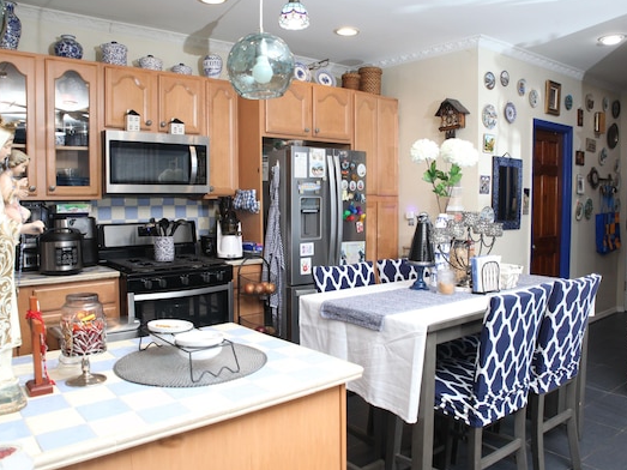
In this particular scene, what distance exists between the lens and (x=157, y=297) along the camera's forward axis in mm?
3371

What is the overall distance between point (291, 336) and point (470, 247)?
60.8 inches

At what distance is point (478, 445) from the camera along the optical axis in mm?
2183

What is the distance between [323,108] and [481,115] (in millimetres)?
1236

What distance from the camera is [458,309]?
2.36m

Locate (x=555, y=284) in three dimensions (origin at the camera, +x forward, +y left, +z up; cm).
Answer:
(239, -104, -21)

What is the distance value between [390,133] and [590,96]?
93.6 inches

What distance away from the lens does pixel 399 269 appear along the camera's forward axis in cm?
331

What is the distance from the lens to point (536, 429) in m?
2.51

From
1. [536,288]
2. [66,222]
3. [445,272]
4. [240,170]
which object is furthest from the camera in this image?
[240,170]

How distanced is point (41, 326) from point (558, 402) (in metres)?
2.77

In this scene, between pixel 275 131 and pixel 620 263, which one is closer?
pixel 275 131

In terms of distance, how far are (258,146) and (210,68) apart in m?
0.70

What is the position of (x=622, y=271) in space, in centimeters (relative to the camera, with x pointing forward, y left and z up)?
(633, -352, -42)

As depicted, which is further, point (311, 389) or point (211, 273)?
point (211, 273)

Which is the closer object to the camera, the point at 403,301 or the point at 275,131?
the point at 403,301

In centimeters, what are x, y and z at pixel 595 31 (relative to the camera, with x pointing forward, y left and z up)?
(417, -212, 153)

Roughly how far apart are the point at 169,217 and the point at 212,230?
35 cm

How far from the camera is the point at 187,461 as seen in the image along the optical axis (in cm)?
130

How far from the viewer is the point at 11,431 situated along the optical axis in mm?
1174

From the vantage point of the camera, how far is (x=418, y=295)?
2.66 meters

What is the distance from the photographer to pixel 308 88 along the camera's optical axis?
4.28 m

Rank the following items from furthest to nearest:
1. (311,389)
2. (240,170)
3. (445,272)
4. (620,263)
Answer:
1. (620,263)
2. (240,170)
3. (445,272)
4. (311,389)
